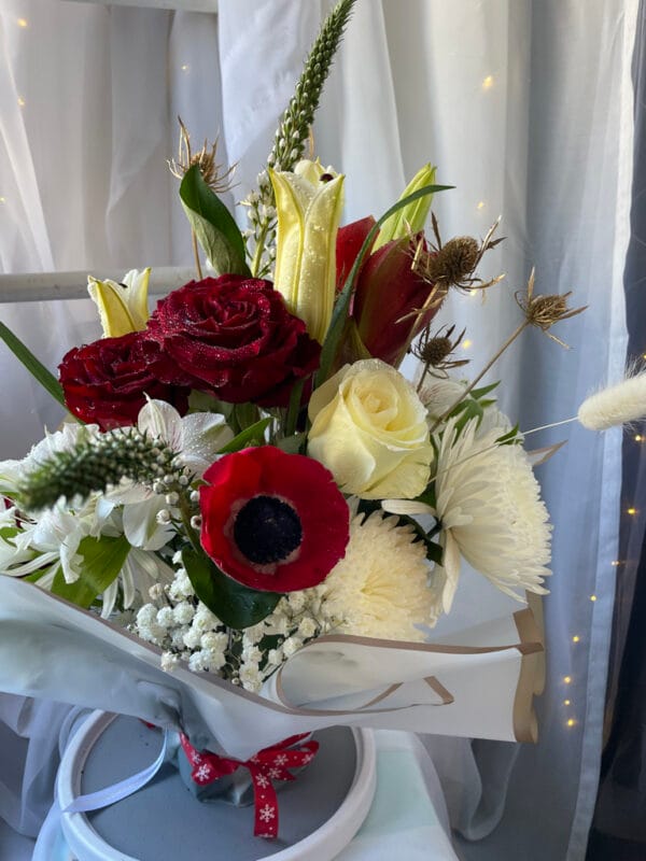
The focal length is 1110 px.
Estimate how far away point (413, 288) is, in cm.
64.8
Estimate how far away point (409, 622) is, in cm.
63.4
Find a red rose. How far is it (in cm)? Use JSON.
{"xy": [236, 340], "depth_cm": 59.9}
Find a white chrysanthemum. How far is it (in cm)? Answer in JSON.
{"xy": [491, 512], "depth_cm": 61.9}
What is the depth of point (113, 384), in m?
0.622
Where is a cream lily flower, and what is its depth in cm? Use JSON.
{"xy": [308, 241], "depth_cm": 63.2}
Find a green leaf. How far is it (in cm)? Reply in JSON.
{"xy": [352, 278], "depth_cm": 62.3}
